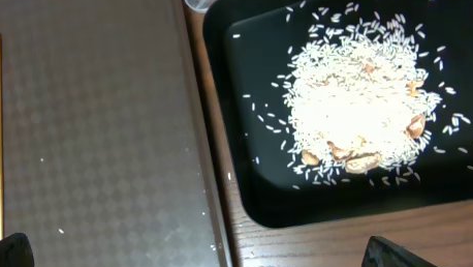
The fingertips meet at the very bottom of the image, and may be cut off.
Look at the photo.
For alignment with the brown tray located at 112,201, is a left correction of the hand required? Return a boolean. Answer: True
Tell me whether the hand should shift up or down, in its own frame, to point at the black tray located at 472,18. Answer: up
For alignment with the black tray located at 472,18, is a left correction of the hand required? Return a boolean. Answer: False
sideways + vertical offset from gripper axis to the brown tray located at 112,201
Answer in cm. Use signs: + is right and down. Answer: (-8.3, 12.3)
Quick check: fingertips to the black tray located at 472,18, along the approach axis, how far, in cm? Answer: 19.4
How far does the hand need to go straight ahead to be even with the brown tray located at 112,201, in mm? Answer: 211
